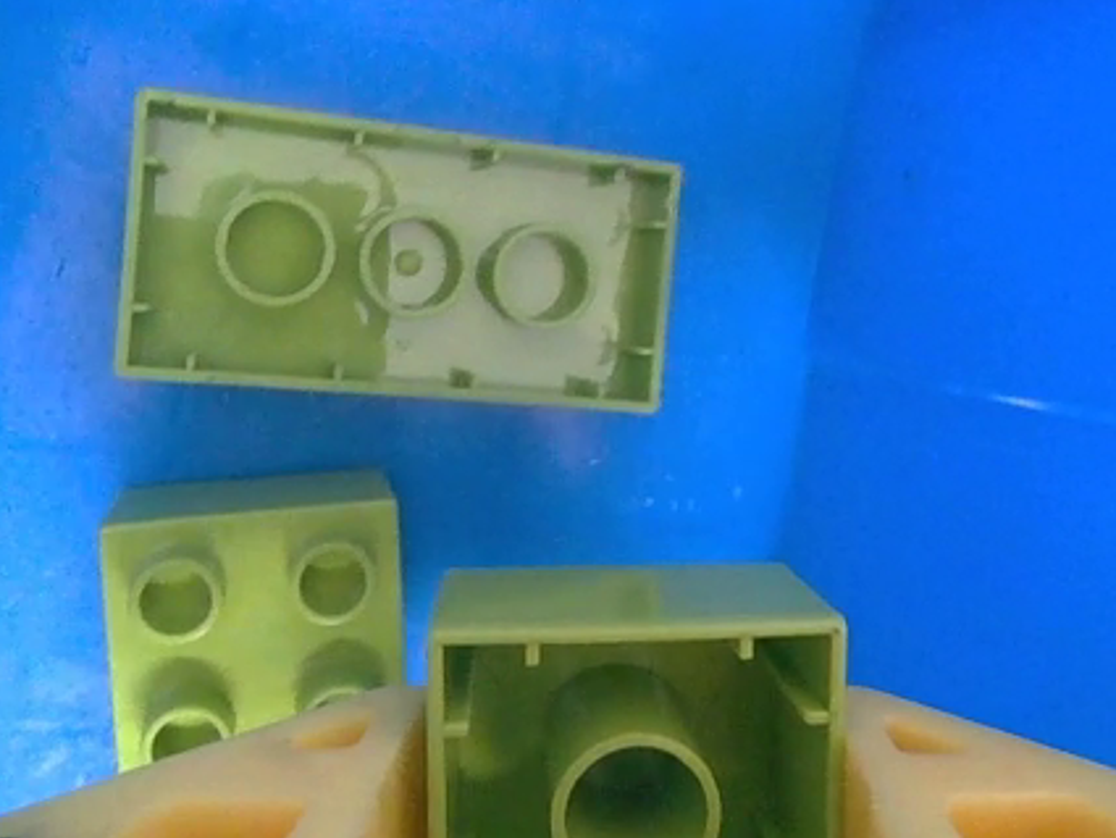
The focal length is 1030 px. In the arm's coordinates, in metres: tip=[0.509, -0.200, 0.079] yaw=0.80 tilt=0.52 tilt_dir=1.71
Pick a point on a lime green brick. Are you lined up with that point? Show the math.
Lime green brick: at (256, 597)
Going straight down, the gripper lands at: (623, 744)
Offset right in the picture ≈ -0.031 m
Offset up in the picture ≈ 0.008 m
Picture right, in the arm's axes = (cos(yaw), sin(yaw)) = (cos(0.80), sin(0.80)) = (0.697, 0.717)
Picture up, in the arm's axes = (-sin(yaw), cos(yaw)) = (-0.717, 0.697)
Move = offset right × picture right + offset up × picture up = -0.031 × (0.697, 0.717) + 0.008 × (-0.717, 0.697) = (-0.027, -0.017) m
Target = tip + move = (0.509, -0.200) + (-0.027, -0.017) = (0.482, -0.217) m
Length of the move = √((-0.027)² + (-0.017)²) = 0.032 m
Lined up (within 0.02 m)? 0.032 ≥ 0.02, so no
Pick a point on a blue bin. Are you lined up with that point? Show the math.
Blue bin: at (1025, 38)
Going straight down, the gripper lands at: (623, 744)
Offset right in the picture ≈ 0.053 m
Offset up in the picture ≈ 0.069 m
Picture right, in the arm's axes = (cos(yaw), sin(yaw)) = (cos(0.80), sin(0.80)) = (0.697, 0.717)
Picture up, in the arm's axes = (-sin(yaw), cos(yaw)) = (-0.717, 0.697)
Move = offset right × picture right + offset up × picture up = 0.053 × (0.697, 0.717) + 0.069 × (-0.717, 0.697) = (-0.013, 0.086) m
Target = tip + move = (0.509, -0.200) + (-0.013, 0.086) = (0.496, -0.114) m
Length of the move = √((-0.013)² + 0.086²) = 0.087 m
Lined up (within 0.02 m)? 0.087 ≥ 0.02, so no
